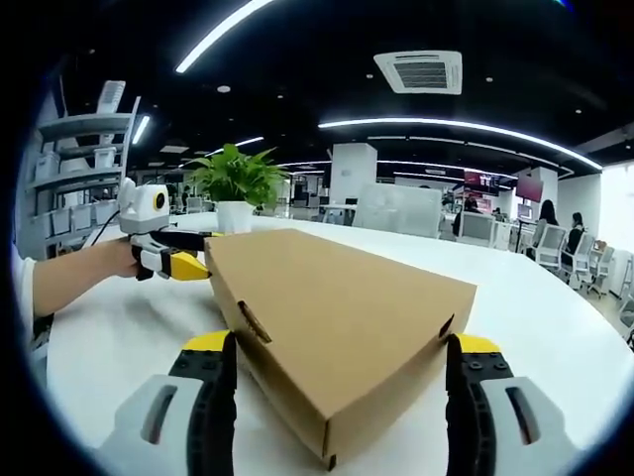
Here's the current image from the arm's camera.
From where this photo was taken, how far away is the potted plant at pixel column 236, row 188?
2.1 ft
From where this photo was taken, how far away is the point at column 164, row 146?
12.8 ft
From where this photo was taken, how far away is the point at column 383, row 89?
7.9 ft
